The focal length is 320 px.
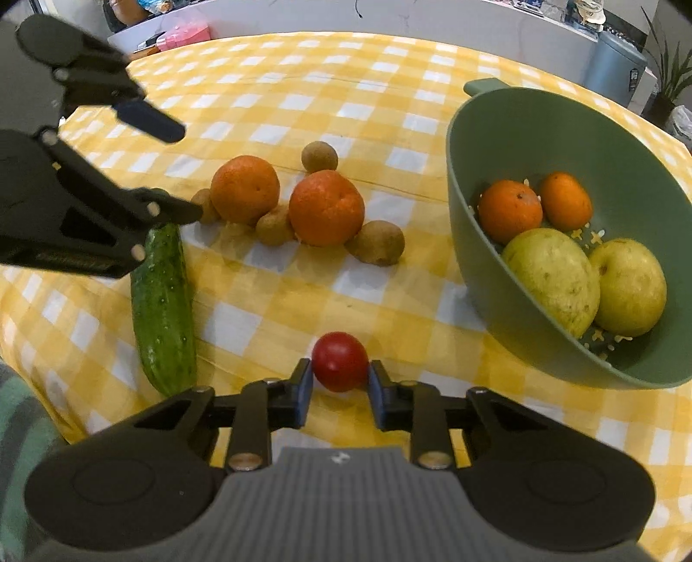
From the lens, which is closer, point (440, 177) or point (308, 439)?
point (308, 439)

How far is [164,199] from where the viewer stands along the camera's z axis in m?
0.137

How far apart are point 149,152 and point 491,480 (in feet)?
1.208

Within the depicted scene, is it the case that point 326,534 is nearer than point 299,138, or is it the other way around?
point 326,534

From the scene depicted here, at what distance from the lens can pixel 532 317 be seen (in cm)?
10.0

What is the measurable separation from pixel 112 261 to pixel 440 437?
0.123 meters

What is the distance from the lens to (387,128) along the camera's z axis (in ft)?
0.842

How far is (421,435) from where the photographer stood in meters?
0.068

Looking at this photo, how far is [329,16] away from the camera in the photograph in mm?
1169

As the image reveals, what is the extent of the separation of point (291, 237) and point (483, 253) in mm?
123

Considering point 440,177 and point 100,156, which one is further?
point 100,156

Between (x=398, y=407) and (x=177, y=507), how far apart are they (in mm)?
76

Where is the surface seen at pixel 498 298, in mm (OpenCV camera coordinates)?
(62, 3, 118)

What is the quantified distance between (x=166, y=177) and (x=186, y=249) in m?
0.096

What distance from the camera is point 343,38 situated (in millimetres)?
366

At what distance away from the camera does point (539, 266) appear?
0.419 feet

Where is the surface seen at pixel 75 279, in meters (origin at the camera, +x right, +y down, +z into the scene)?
(-0.227, -0.010, 0.208)

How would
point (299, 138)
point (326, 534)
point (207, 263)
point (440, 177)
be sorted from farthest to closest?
point (299, 138) → point (440, 177) → point (207, 263) → point (326, 534)

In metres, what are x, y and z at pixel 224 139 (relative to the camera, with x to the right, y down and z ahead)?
(-0.110, -0.142, 0.266)

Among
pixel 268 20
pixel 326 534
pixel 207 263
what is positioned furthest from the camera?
pixel 268 20

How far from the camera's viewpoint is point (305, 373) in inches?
5.03

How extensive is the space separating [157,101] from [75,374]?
359 millimetres

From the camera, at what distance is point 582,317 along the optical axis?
0.389 feet
